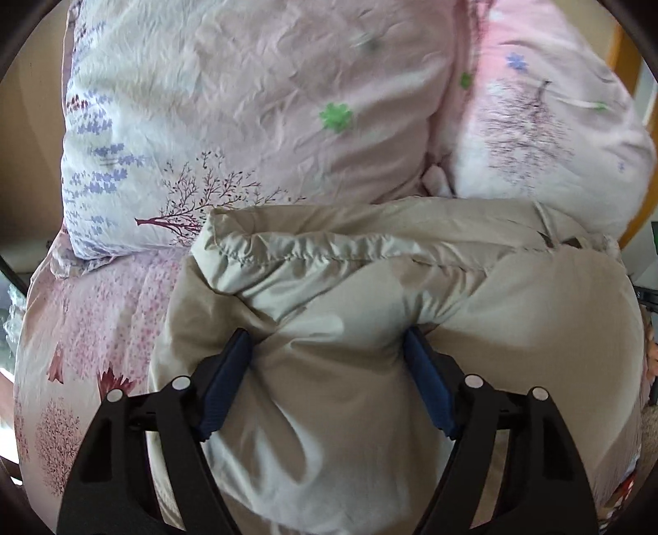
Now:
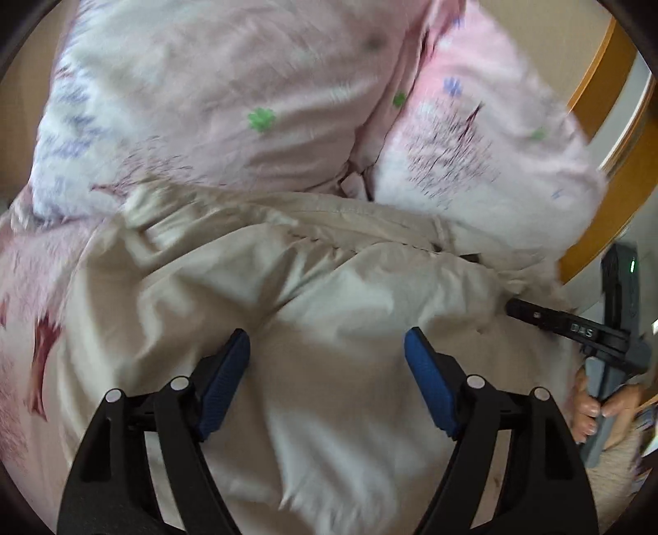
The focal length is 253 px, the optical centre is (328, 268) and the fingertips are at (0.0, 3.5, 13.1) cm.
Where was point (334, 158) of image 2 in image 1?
[415, 152]
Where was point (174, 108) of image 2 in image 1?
[227, 116]
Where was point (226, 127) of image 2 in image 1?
[295, 131]
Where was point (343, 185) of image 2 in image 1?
[424, 181]
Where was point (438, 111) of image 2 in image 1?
[508, 91]
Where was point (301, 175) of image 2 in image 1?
[388, 174]
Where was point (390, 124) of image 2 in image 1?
[461, 108]
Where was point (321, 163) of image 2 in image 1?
[405, 159]
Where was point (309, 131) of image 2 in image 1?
[390, 125]
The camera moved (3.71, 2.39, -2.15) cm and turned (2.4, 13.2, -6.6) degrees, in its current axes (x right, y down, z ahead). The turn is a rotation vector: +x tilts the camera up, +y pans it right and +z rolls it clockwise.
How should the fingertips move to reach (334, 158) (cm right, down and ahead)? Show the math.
Match in image 1: (415, 152)
Lens distortion: too large to triangulate
Estimated depth ≈ 25.1 cm
Right of the camera ≈ 0.7 cm
Down from the camera ≈ -11.7 cm
Offset = (right, down, depth) - fingertips = (0.7, -11.7, 25.1) - (0.0, 3.5, 13.1) = (0.7, -15.2, 12.0) cm
Between the fingers? no
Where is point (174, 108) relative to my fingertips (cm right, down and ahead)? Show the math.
Match in image 1: (227, 116)
Lens distortion: too large to triangulate
Estimated depth ≈ 14.6 cm
Right of the camera ≈ -12.5 cm
Down from the camera ≈ -13.0 cm
Offset = (right, down, depth) - fingertips = (-12.5, -13.0, 14.6) - (0.0, 3.5, 13.1) = (-12.5, -16.5, 1.5) cm
Between the fingers? no
